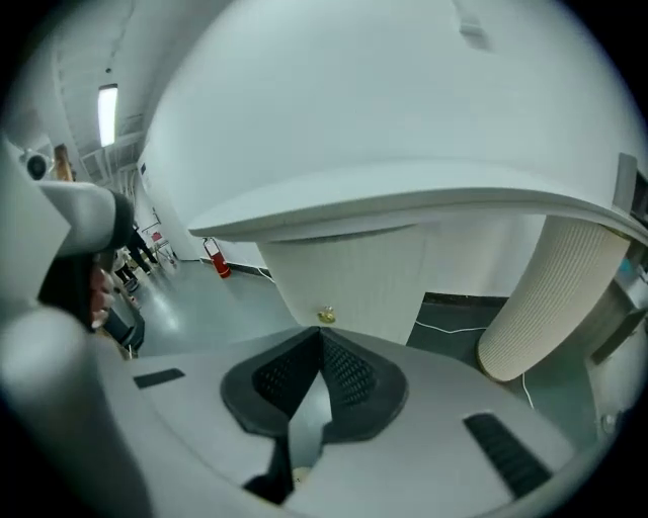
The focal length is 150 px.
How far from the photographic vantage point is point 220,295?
53.12 inches

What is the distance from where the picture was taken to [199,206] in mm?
1290

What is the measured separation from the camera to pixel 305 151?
2.096 feet

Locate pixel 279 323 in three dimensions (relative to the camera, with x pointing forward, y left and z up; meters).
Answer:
(0.969, 0.297, -0.467)

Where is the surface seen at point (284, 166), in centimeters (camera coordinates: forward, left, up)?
(72.5, 20.8, 46.2)

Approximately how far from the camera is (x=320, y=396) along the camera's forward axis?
565 mm

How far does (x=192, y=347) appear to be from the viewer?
923mm

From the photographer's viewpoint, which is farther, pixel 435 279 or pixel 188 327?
pixel 188 327

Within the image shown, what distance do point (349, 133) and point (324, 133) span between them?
0.11 metres

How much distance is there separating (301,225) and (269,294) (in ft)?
4.09

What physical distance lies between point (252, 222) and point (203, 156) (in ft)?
4.81

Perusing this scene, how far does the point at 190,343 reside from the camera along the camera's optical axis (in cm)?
95.7

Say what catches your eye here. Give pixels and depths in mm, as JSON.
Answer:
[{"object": "red fire extinguisher", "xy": [216, 261], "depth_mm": 1500}]

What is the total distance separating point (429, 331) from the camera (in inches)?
26.86

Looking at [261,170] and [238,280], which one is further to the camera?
[238,280]

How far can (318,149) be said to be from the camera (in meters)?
0.61

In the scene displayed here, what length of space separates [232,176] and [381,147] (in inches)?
37.34

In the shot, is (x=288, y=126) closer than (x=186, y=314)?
Yes
